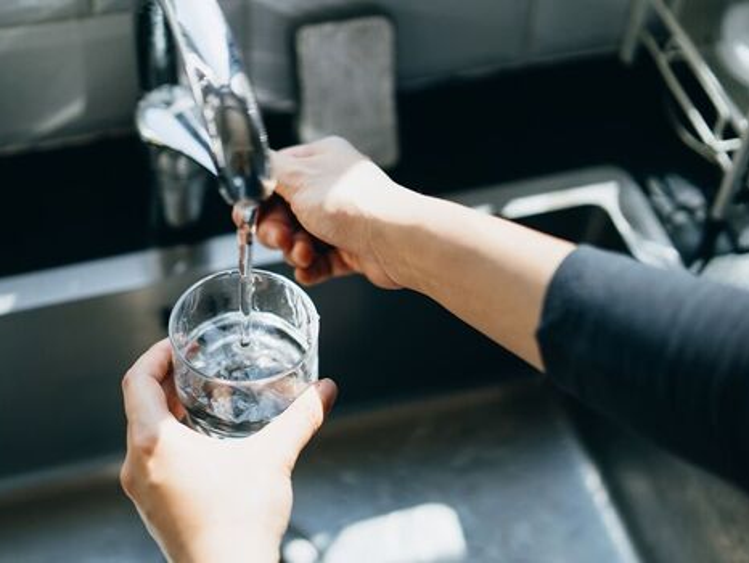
Tell me how far it is between the spot at pixel <482, 301> and the clear glass tumbler @ <237, 365>. Roughly is fine. approximately 141 mm
how far apart the spot at pixel <302, 71> and the spot at pixel <455, 73>
Roughly is fine. approximately 136 mm
checking depth order, the spot at pixel <302, 71> or the spot at pixel <482, 301> nearer the camera? the spot at pixel <482, 301>
Which one's further back, the clear glass tumbler or the spot at pixel <455, 73>? the spot at pixel <455, 73>
What is the depth value of the spot at pixel <413, 481>? Roughly is fine. approximately 1106 mm
